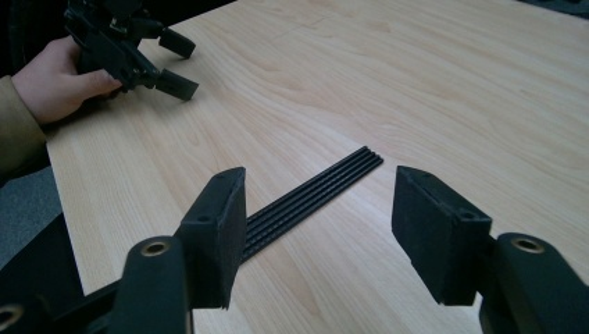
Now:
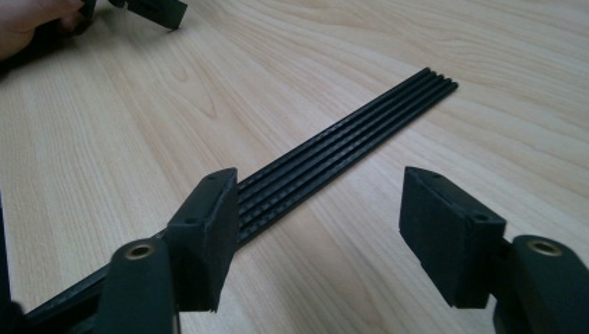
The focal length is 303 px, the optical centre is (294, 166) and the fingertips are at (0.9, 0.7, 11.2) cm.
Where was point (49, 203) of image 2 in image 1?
[103, 235]
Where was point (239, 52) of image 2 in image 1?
[237, 123]
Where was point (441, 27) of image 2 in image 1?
[380, 113]
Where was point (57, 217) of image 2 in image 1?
[111, 245]
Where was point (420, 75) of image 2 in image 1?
[360, 151]
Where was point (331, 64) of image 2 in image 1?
[302, 138]
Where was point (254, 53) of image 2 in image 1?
[248, 125]
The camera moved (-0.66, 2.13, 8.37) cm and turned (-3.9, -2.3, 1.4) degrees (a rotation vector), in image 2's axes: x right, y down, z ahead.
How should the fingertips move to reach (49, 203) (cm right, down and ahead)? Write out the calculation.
Match in image 1: (103, 235)
Lens distortion: small
With the camera's turn undone = (103, 235) rotated by (3.9, 2.3, -1.4) degrees = (123, 217)
Disparity in x = 123 − 49 = 74 px
Pixels from centre = 123 − 294 = -171 px
Depth = (focal length × move right − pixels from centre × move ahead) ÷ disparity = (303 × (-0.66) − (-171) × 8.37) ÷ 74 = (-199.98 − (-1431.27)) ÷ 74 = 1231.29 ÷ 74 = 16.6 cm
Right of the camera ≈ -13.6 cm
Down from the camera ≈ 2.1 cm
From the fingertips = (right, down, depth) − fingertips = (-13.6, 2.1, 16.6) − (0.9, 0.7, 11.2) = (-14.5, 1.4, 5.4) cm
Would closing now pinch that exact spot? no
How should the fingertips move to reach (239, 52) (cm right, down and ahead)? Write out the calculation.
Match in image 1: (237, 123)
Lens distortion: small
With the camera's turn undone = (237, 123) rotated by (3.9, 2.3, -1.4) degrees = (248, 103)
Disparity in y = 103 − 52 = 51 px
Pixels from centre = 103 − 166 = -63 px
Depth = (focal length × move down − pixels from centre × move ahead) ÷ disparity = (303 × 2.13 − (-63) × 8.37) ÷ 51 = (645.39 − (-527.31)) ÷ 51 = 1172.7 ÷ 51 = 23.0 cm
Right of the camera = (x − centre x) × depth ÷ focal length = (239 − 294) × 23.0 ÷ 303 = -4.2 cm
Down from the camera = (y − centre y) × depth ÷ focal length = (52 − 166) × 23.0 ÷ 303 = -8.7 cm
From the fingertips = (right, down, depth) − fingertips = (-4.2, -8.7, 23.0) − (0.9, 0.7, 11.2) = (-5.1, -9.4, 11.8) cm
Would closing now pinch that exact spot? no
